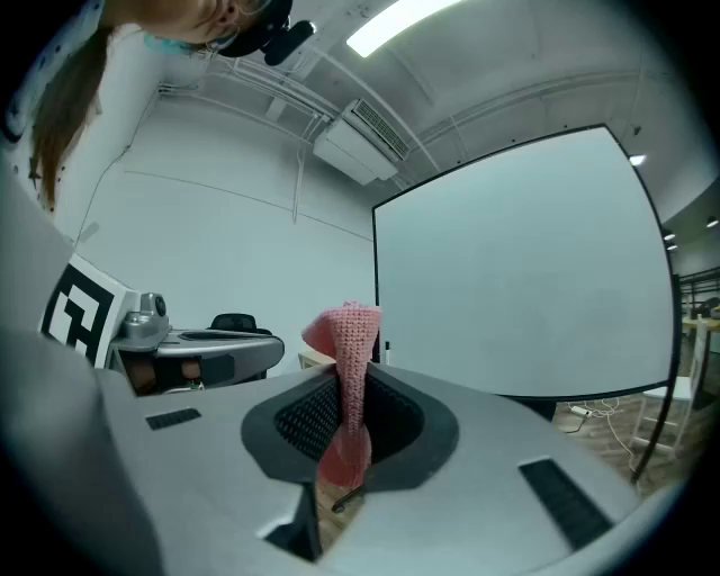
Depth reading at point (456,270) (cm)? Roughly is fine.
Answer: 58
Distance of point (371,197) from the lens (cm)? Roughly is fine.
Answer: 258
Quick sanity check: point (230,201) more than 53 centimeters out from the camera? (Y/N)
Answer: Y.
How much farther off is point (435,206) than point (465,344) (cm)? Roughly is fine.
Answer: 12
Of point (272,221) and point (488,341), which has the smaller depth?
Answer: point (488,341)
